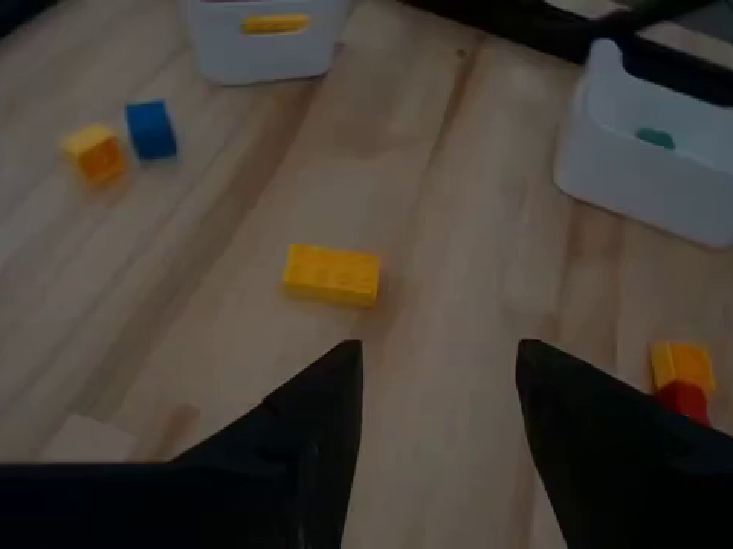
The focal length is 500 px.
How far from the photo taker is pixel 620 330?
0.368 m

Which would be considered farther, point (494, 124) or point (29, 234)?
point (494, 124)

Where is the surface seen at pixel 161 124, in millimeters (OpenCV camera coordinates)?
(-153, -113, 380)

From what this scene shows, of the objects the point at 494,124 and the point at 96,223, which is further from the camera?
the point at 494,124

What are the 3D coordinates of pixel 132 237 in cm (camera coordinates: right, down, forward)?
(-16.4, -2.6, 35.8)

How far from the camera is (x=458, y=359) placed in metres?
0.337

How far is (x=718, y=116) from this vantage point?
0.455 m

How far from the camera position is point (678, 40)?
62.2 cm

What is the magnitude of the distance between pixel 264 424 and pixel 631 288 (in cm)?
39.7

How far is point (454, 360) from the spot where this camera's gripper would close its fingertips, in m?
0.236

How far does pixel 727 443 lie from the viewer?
0.059 meters

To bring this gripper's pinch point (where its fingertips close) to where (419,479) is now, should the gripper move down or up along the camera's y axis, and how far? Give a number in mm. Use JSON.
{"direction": "down", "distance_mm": 102}

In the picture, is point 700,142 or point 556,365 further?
point 700,142

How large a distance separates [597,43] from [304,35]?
0.263m

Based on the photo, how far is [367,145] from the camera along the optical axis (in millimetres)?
441

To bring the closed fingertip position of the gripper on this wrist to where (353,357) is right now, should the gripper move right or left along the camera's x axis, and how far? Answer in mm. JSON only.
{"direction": "left", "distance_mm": 20}

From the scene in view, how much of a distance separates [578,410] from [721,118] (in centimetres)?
52.2

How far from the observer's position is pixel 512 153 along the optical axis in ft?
1.513

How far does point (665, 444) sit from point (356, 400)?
0.056 meters

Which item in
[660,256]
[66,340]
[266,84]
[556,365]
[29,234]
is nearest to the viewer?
[556,365]

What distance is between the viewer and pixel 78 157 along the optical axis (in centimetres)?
35.4

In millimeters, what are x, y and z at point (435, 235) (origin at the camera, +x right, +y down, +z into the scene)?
(56, -31, 395)

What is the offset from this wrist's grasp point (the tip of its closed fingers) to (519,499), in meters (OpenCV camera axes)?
(0.076, 0.117, 0.183)

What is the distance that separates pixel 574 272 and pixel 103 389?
345 mm

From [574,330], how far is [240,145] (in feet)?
1.007

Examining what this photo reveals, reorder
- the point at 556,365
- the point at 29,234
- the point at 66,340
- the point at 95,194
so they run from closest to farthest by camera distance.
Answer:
the point at 556,365, the point at 66,340, the point at 29,234, the point at 95,194

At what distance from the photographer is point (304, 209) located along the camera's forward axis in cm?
39.2
